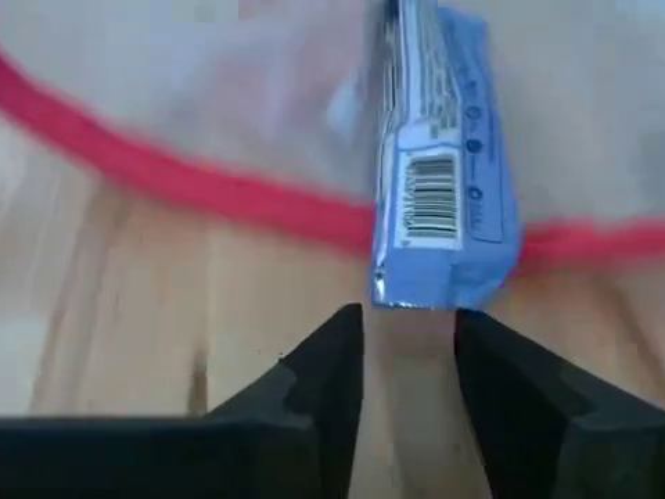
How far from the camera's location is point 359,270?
0.409 feet

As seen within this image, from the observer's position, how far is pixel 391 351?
112 mm

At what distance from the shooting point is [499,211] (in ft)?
0.321

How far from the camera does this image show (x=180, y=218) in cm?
13.9

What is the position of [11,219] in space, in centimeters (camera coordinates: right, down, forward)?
(-9.8, -0.9, 14.6)

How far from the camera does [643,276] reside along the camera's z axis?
11.4 cm

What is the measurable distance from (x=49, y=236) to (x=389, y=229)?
0.350 feet

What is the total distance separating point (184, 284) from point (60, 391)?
3.9 centimetres

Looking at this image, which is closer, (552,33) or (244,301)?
(244,301)

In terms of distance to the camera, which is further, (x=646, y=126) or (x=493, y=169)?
(x=646, y=126)

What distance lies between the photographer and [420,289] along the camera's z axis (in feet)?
0.311

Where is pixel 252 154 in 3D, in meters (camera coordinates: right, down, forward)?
(-0.025, -0.031, 0.148)

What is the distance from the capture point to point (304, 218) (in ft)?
0.435

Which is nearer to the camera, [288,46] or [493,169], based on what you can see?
[493,169]

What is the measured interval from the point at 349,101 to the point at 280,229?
2.08 inches

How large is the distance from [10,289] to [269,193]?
0.254 ft

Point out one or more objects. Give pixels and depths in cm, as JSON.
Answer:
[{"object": "blue wrapped packet", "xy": [434, 182], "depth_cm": 10.0}]

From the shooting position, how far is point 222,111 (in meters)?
0.158
